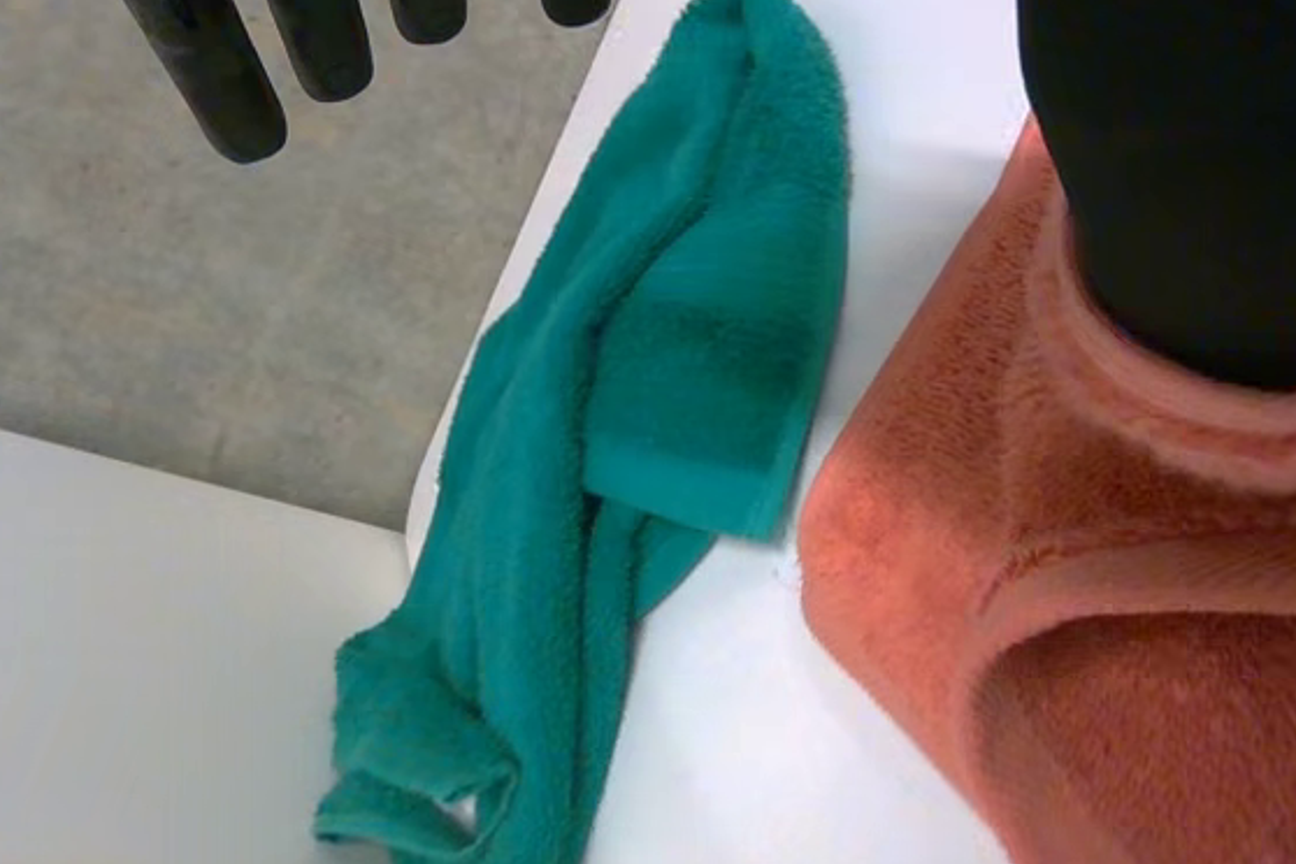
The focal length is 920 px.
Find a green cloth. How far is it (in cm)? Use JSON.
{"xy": [630, 423], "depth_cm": 28.8}
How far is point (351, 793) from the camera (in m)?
0.354
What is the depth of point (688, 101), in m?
0.329
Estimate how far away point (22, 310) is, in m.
0.565
